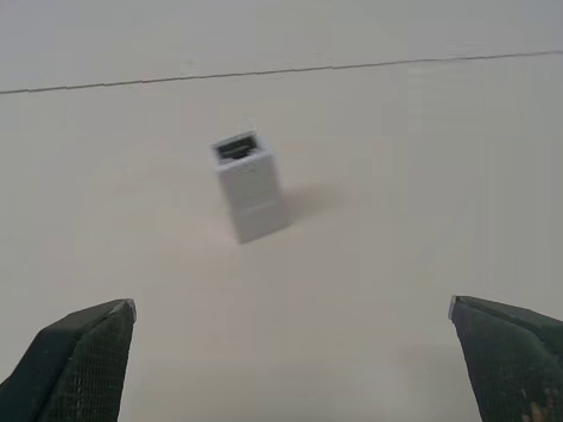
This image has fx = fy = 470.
Next: overall length of the white coupler. Tell me briefly. It's 36 mm long.
Tell me the distance from the viewpoint to the white coupler. Tell me briefly. About 151 mm.
What's the minimum gripper opening that fits around the white coupler? Tell me briefly. Looks like 18 mm.
